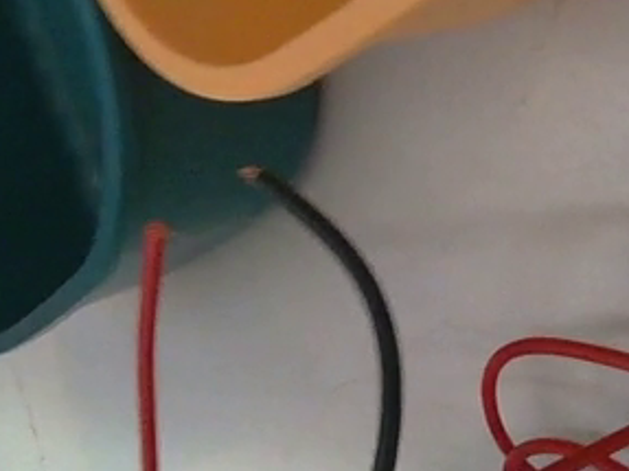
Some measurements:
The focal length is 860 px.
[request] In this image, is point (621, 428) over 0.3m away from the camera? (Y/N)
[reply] N.
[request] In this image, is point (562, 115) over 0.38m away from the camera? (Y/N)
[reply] N.
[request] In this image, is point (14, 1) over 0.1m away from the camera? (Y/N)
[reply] Y.
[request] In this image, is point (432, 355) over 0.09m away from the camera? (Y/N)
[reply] Y.
